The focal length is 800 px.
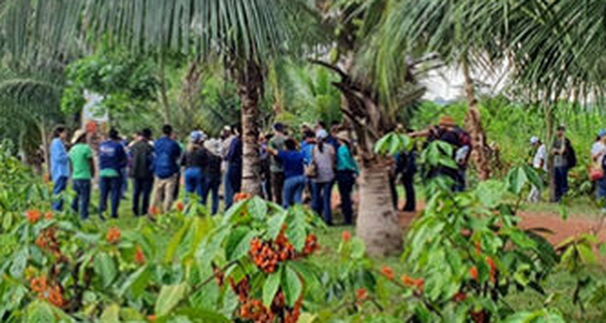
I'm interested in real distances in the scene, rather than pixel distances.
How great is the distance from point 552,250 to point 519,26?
6.29 feet

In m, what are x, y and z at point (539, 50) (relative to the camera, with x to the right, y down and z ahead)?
(1.46, -0.69, 5.05)

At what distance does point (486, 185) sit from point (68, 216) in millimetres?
1753

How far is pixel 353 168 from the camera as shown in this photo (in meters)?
10.4

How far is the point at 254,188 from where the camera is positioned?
940cm

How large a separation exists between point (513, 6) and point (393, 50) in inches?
61.3

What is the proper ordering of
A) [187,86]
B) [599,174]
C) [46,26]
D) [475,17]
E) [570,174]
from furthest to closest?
[187,86] → [570,174] → [599,174] → [46,26] → [475,17]

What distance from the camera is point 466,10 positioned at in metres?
5.10

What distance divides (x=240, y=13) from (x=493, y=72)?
2.19m

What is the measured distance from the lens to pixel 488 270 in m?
3.60

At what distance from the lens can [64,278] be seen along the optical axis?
288 cm

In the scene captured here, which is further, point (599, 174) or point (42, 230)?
point (599, 174)

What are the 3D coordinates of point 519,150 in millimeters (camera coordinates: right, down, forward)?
(4513, -235, 17086)

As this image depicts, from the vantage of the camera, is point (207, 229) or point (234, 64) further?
point (234, 64)

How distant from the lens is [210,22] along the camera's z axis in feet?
22.9

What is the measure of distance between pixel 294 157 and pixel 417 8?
494cm

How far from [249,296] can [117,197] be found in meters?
9.61

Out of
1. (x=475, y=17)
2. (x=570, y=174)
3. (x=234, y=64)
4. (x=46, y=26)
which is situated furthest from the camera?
(x=570, y=174)

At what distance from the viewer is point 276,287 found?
1618mm

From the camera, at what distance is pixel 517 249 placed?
3872 mm

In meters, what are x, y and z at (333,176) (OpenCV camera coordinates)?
(0.38, 0.18, 10.24)

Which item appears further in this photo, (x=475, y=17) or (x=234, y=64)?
(x=234, y=64)

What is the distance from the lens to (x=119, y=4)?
710 centimetres
